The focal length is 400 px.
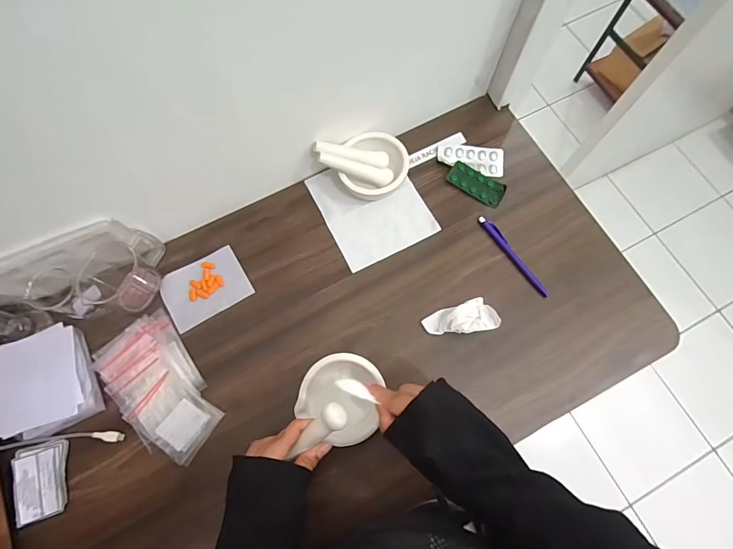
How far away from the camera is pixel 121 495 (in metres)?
0.455

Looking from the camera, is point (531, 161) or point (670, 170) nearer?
point (531, 161)

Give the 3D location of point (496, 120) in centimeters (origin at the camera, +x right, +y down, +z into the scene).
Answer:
(20.3, -24.1, 62.1)

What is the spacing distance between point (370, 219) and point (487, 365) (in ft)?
0.830

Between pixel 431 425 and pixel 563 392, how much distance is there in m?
0.244

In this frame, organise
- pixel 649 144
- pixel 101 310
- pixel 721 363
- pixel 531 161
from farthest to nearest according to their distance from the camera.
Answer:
pixel 649 144
pixel 721 363
pixel 531 161
pixel 101 310

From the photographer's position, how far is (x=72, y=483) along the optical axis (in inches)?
18.36

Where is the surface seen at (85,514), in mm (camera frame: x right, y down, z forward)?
(-317, 271, 448)

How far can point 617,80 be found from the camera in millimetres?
1401

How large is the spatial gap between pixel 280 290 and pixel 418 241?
20.2 centimetres

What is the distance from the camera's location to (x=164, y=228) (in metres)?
0.583

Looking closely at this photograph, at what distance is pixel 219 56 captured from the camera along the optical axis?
1.946 ft

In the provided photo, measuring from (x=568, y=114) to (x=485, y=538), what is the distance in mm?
1569

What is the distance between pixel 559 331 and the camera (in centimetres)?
51.7

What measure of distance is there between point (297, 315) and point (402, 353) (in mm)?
149

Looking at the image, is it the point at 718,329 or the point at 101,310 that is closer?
the point at 101,310

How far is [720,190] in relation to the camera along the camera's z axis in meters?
1.409

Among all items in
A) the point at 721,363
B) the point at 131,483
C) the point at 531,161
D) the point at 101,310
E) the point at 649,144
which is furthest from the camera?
the point at 649,144

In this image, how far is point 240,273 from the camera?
21.67 inches

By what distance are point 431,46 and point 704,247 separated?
1441 mm

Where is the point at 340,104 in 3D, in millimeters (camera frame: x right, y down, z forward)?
(-38, -248, 577)

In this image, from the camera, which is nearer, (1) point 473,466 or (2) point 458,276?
(1) point 473,466

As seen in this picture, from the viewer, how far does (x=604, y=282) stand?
530 mm
